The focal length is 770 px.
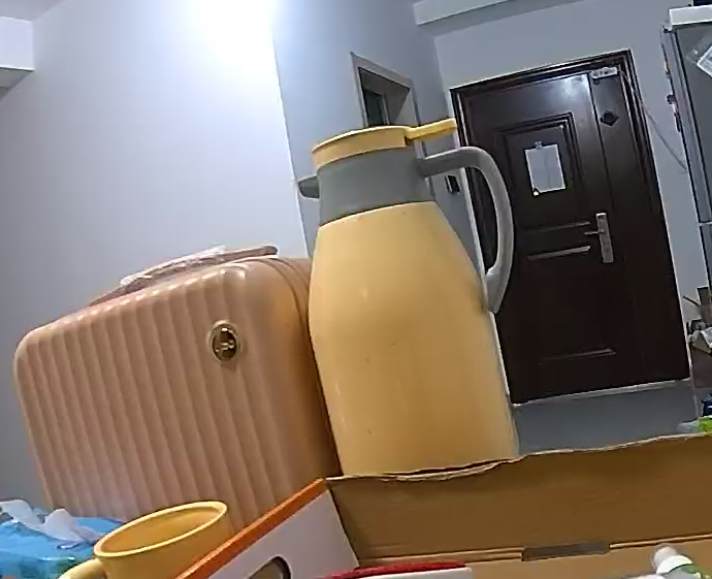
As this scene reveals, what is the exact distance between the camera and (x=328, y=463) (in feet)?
1.953

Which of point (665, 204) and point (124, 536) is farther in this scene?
point (665, 204)

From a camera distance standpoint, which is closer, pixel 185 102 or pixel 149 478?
pixel 149 478

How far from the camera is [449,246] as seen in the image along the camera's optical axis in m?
0.571

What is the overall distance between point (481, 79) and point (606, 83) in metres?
0.800

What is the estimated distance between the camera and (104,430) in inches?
25.57

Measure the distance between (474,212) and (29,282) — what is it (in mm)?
2751

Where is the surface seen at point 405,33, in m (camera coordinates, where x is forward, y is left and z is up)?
(4.535, -0.236, 1.574)

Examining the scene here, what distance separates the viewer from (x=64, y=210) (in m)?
3.473

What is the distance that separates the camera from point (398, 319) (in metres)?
0.548

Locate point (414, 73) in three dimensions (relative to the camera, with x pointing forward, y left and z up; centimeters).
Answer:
(454.4, -30.4, 131.4)

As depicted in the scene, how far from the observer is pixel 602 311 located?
4560 mm

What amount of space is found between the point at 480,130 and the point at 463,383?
4552 millimetres

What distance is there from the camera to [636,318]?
447.1 centimetres

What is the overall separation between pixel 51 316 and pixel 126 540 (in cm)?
333.3

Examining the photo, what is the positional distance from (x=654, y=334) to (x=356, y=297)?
4.272 metres

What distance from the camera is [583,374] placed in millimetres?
4640

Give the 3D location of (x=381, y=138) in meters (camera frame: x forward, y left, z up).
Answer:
(0.570, -0.016, 0.113)

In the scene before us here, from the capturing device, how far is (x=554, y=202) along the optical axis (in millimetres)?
4711

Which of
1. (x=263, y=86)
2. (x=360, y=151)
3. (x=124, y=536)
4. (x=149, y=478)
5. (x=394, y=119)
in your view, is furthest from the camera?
(x=394, y=119)

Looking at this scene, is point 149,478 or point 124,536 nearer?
point 124,536

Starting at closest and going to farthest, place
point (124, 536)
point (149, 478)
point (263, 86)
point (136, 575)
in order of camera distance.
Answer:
1. point (136, 575)
2. point (124, 536)
3. point (149, 478)
4. point (263, 86)

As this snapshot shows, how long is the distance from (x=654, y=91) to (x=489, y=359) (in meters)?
4.368
